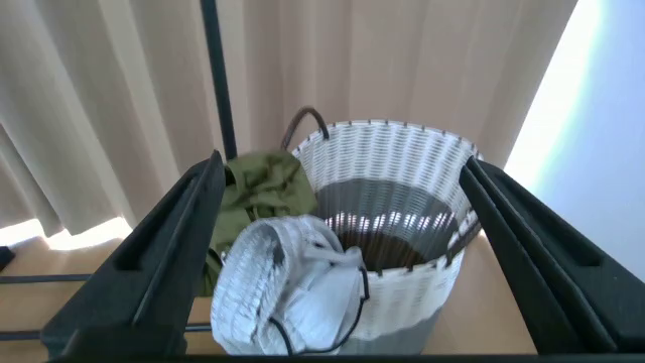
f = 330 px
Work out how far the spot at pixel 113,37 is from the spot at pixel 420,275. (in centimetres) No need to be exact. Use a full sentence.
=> Taking depth into account, the spot at pixel 113,37 and the spot at pixel 420,275 are 76 cm apart.
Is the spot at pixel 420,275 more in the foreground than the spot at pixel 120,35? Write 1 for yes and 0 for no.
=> 1
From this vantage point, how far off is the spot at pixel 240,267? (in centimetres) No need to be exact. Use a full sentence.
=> The spot at pixel 240,267 appears at a camera distance of 33 cm.
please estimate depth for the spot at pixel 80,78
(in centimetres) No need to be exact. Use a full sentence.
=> From the lens, the spot at pixel 80,78 is about 70 cm away.
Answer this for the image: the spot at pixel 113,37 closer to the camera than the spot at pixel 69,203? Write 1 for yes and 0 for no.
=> 1
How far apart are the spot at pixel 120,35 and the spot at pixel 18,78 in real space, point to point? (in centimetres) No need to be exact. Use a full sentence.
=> A straight line from the spot at pixel 120,35 to the spot at pixel 18,78 would be 23 cm long.
